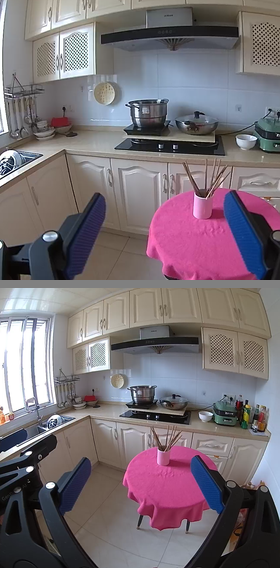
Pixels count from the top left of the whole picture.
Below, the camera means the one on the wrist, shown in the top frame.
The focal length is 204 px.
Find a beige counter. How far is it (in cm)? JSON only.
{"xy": [95, 138], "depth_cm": 165.4}
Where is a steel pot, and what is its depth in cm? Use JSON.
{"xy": [148, 113], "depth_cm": 140.0}
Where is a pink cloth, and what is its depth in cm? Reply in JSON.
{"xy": [208, 256], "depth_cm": 59.3}
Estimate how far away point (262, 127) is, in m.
1.30
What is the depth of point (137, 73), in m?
1.70
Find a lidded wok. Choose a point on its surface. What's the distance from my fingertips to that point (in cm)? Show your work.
Where the fingertips would meet: pixel (163, 196), depth ≈ 13.1 cm
Lidded wok: pixel (196, 123), depth ≈ 131.8 cm
Forward = object depth - fingertip depth = 131.8 - 13.1 = 118.7 cm
Right of the fingertips ≈ 21.5 cm
Down from the fingertips ≈ -16.4 cm
Straight-line distance = √(forward² + right² + down²) = √(118.7² + 21.5² + (-16.4)²) = 121.7 cm
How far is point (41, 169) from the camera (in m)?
1.17
